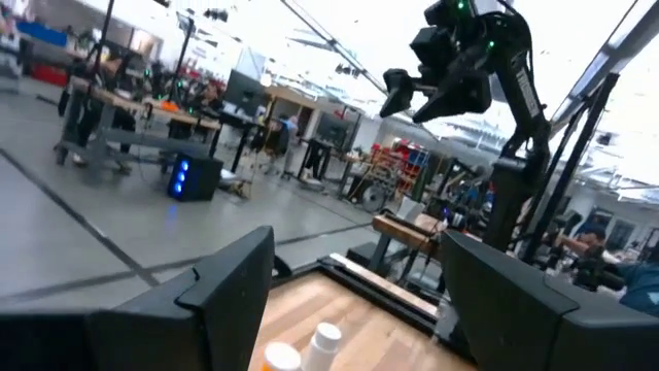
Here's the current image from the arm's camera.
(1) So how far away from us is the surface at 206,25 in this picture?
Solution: Along the camera's viewing axis, the surface at 206,25 is 4.76 m out.
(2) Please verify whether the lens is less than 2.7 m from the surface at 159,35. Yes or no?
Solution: no
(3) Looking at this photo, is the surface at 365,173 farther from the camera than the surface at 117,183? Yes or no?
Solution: yes
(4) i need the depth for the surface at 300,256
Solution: From the viewpoint of this photo, the surface at 300,256 is 3.22 m away.
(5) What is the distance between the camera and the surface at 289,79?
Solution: The camera sees the surface at 289,79 at a depth of 5.34 m.
